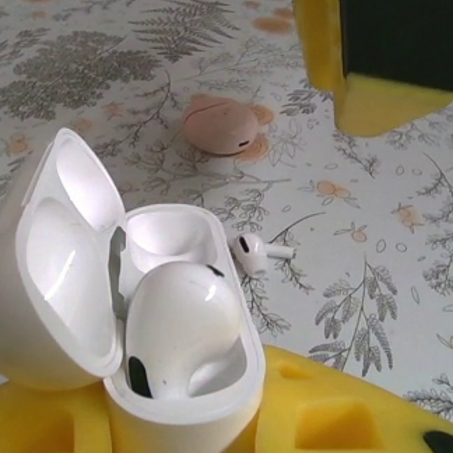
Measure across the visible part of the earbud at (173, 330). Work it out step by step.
Physical size ~ 1.4 cm
Endpoints: (126, 326), (237, 336)
Apparent size = sqrt((237 - 126)**2 + (336 - 326)**2) = 111 px
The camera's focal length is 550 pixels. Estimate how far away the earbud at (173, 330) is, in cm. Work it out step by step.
Distance = focal length * physical size / apparent size = 550 * 1.4 / 111 = 6.9 cm
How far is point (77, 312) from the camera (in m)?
0.066
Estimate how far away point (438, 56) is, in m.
0.163
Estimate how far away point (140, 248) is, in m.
0.100
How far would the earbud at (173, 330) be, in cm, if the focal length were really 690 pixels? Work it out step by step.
Distance = focal length * physical size / apparent size = 690 * 1.4 / 111 = 8.7 cm
